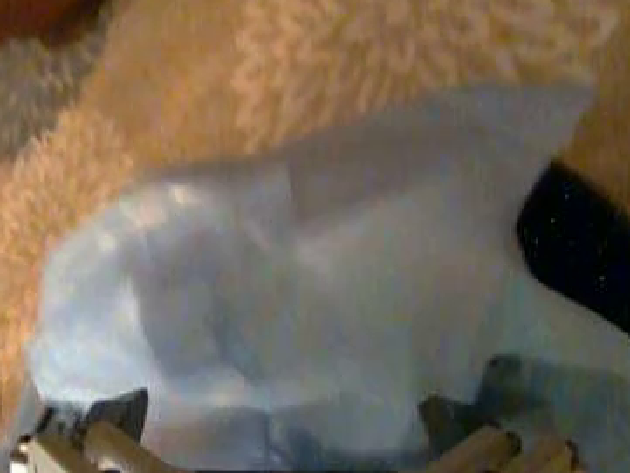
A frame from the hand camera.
In the real scene, point (499, 32) and point (16, 346) are separated by 70.4 centimetres, point to point.
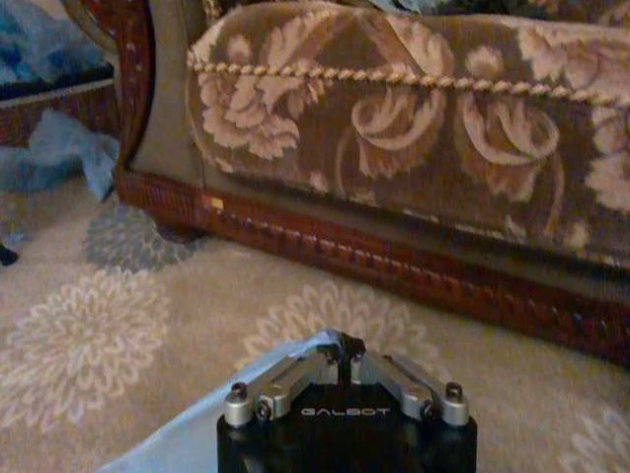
In the real scene, point (148, 394) and point (150, 249) are separated by 36.0 centimetres, point to point.
